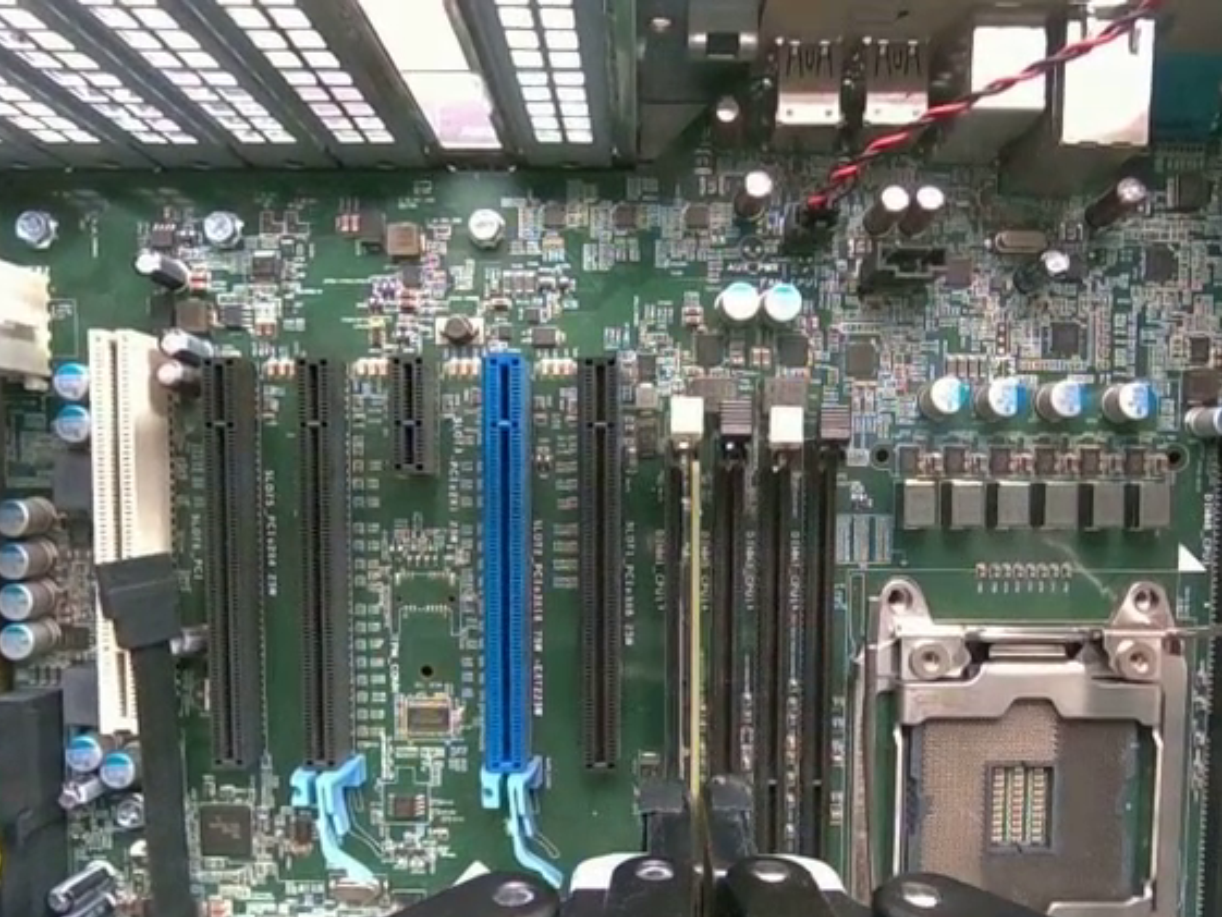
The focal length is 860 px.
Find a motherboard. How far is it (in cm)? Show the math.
Position in the image: (563, 491)
Edges: (51, 604), (1213, 555)
Apparent size = sqrt((1213 - 51)^2 + (604 - 555)^2) = 1163 px
Actual size: about 26.4 cm
Distance = focal length * actual size / apparent size = 860 * 26.4 / 1163 = 19.5 cm
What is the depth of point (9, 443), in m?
0.191
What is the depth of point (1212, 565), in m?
0.193
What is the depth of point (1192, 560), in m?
0.193
